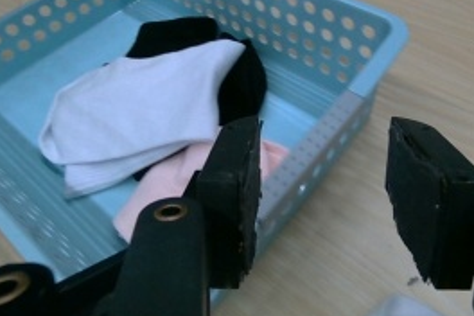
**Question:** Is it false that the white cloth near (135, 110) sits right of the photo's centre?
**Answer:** yes

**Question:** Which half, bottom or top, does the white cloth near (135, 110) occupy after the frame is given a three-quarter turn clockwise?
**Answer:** bottom

